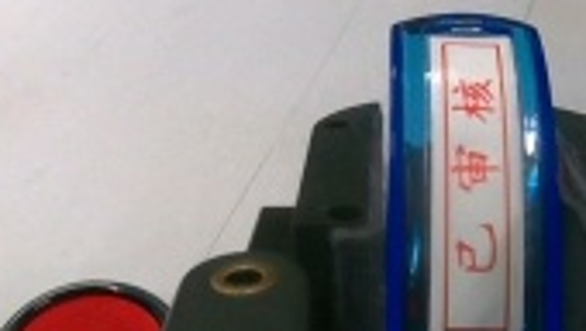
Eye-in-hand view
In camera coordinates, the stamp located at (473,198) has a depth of 3.6 inches.
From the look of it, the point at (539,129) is 3.7 inches from the camera.
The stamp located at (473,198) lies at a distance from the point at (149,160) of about 10.8 inches.
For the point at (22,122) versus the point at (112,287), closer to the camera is the point at (112,287).
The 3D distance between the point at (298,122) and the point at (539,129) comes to 10.9 inches.
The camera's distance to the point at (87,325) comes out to 11.0 inches.
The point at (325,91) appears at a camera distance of 15.2 inches.
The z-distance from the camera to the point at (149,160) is 13.9 inches.
